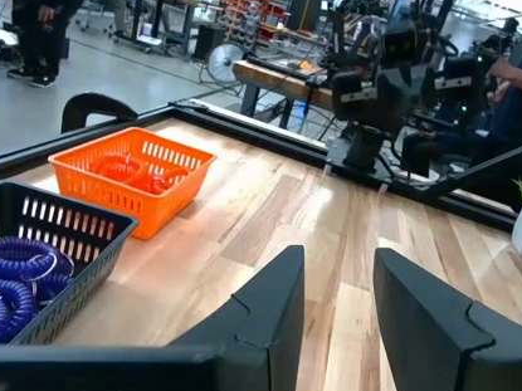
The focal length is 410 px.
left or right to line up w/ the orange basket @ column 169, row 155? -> left
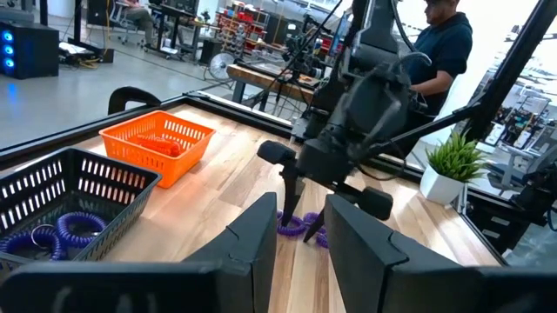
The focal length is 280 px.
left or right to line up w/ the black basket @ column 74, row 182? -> left
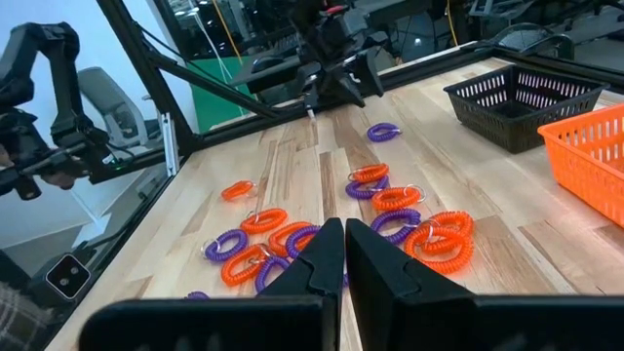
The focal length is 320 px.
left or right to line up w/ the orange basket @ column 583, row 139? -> right
